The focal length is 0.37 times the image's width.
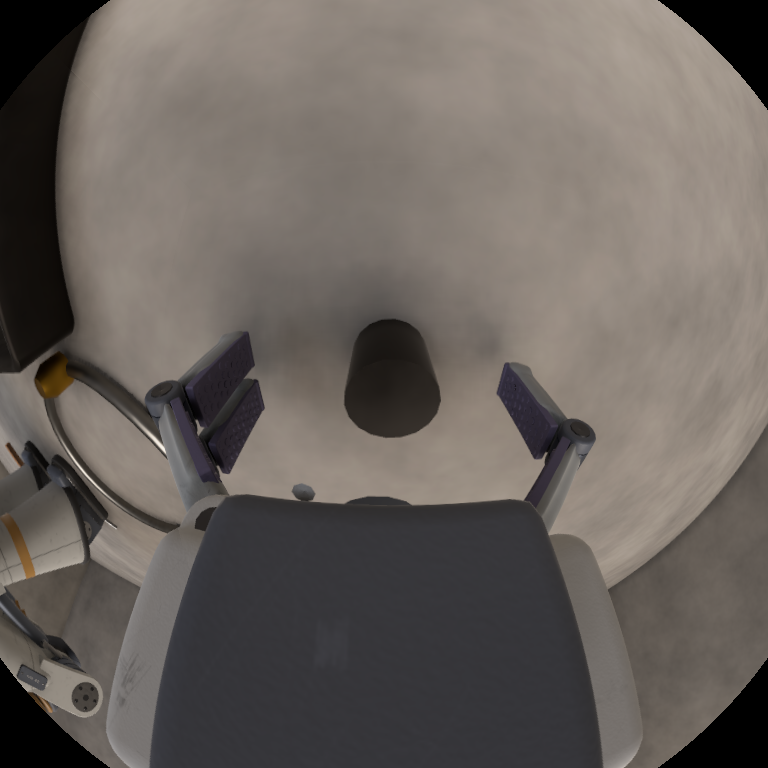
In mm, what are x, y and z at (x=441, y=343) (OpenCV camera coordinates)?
(31, -22, 151)

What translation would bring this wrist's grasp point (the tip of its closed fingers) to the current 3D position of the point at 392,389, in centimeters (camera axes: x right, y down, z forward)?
(0.6, 0.7, -2.0)

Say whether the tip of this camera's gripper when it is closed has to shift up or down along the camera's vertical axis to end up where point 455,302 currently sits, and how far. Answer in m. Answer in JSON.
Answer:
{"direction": "up", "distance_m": 0.037}

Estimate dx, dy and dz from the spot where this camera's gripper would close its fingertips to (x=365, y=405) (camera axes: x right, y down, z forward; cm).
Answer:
(-0.5, 1.3, -1.6)

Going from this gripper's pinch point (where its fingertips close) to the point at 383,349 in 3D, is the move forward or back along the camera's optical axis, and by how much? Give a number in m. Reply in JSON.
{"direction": "back", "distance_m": 0.020}

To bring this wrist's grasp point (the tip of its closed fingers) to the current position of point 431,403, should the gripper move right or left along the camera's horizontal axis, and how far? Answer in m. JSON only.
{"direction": "right", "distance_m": 0.022}

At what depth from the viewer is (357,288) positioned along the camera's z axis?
13.4 centimetres

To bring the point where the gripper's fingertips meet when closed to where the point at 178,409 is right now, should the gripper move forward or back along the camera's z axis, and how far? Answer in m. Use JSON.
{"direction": "back", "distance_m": 0.063}

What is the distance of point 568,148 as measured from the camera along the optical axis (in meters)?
0.088

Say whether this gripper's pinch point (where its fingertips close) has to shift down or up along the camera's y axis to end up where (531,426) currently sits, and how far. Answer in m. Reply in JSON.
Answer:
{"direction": "down", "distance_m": 0.022}

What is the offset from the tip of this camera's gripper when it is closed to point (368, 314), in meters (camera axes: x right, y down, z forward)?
(-0.005, -0.031, 0.009)

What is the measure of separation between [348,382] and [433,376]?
0.034 metres

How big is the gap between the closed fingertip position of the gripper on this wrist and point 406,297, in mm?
41

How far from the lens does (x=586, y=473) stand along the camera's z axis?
0.223 metres

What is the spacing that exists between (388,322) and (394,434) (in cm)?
5.5

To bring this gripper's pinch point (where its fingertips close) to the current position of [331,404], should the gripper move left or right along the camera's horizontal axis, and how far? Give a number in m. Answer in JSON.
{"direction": "left", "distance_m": 0.030}

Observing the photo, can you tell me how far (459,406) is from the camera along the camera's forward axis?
0.174m

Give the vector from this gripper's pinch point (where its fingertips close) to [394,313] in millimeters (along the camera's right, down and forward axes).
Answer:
(8, -31, 9)

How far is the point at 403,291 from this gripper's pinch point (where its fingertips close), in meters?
0.043
